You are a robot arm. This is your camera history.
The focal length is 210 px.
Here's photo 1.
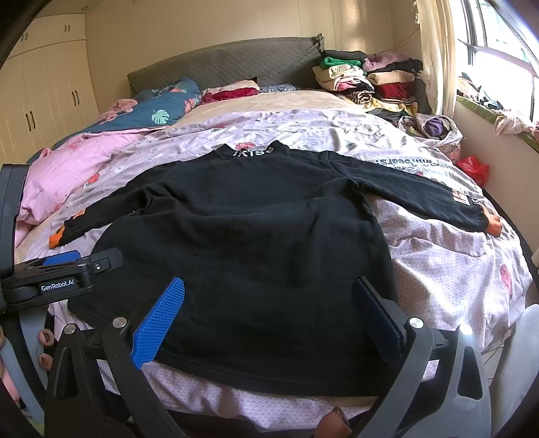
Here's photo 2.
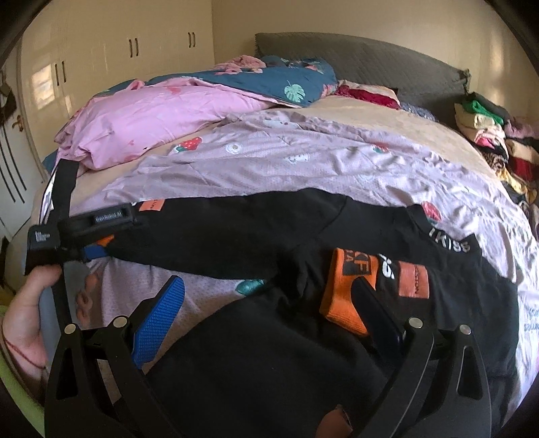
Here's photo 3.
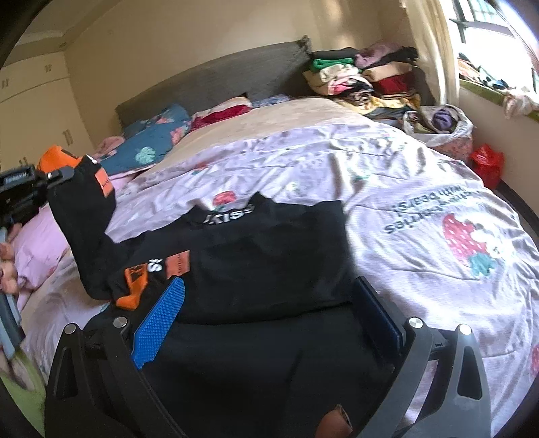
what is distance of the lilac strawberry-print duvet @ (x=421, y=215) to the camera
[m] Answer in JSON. {"answer_m": 0.252}
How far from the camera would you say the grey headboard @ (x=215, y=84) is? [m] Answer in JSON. {"answer_m": 1.609}
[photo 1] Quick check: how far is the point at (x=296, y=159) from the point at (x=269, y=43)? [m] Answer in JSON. {"answer_m": 1.969}
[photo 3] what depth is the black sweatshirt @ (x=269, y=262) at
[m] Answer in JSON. {"answer_m": 0.261}
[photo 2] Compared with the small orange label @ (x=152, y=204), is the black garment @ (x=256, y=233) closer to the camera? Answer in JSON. {"answer": true}
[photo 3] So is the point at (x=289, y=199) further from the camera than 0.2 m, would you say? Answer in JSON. {"answer": true}
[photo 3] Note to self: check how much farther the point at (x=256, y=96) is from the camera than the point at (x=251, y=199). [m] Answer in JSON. {"answer_m": 1.313}
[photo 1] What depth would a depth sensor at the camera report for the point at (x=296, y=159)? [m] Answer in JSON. {"answer_m": 0.410}
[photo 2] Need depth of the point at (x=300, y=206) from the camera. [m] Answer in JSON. {"answer_m": 0.264}
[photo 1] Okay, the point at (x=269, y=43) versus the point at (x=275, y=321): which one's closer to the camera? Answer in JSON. {"answer": "point at (x=275, y=321)"}
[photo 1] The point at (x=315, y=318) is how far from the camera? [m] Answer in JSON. {"answer_m": 0.170}
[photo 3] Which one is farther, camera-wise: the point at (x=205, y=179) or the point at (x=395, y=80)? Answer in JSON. {"answer": "point at (x=395, y=80)"}
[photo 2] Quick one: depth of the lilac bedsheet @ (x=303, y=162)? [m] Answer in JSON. {"answer_m": 0.390}
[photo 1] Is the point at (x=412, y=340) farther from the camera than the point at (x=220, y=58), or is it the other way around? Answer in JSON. {"answer": "point at (x=220, y=58)"}
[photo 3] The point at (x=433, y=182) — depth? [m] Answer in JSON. {"answer_m": 0.294}
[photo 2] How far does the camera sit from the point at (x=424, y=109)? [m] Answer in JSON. {"answer_m": 1.166}
